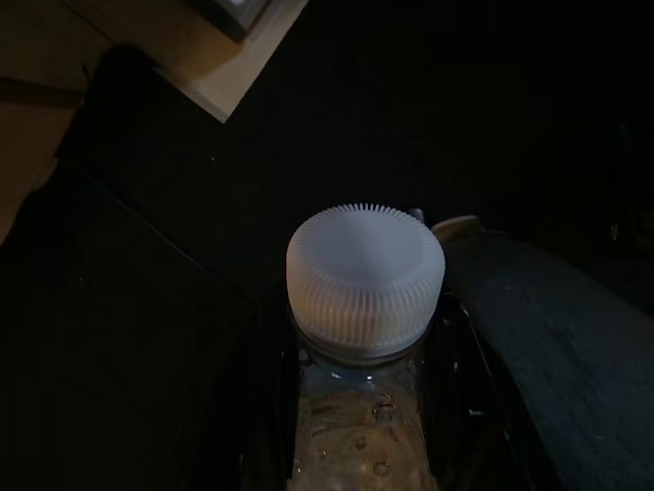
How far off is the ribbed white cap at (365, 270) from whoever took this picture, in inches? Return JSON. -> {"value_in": 2.8}
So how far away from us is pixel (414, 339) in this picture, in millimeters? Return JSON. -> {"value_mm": 74}
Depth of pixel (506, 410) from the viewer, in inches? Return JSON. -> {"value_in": 2.6}
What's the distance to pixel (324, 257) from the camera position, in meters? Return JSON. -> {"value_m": 0.073}
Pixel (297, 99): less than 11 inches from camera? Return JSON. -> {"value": false}
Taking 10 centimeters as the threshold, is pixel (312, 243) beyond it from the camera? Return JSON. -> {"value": false}
